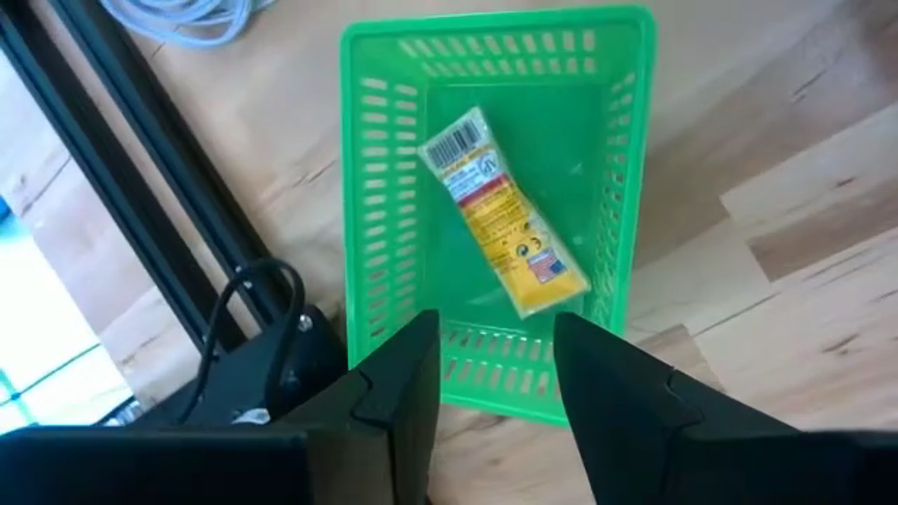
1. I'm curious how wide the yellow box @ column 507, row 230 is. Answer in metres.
0.029 metres.
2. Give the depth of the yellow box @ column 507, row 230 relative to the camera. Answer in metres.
0.203 metres.
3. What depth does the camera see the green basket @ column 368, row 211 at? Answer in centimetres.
19.7 centimetres.
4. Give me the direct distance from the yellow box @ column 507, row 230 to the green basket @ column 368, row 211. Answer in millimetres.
62 millimetres.
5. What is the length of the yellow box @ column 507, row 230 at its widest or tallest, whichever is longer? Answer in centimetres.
9.4 centimetres.
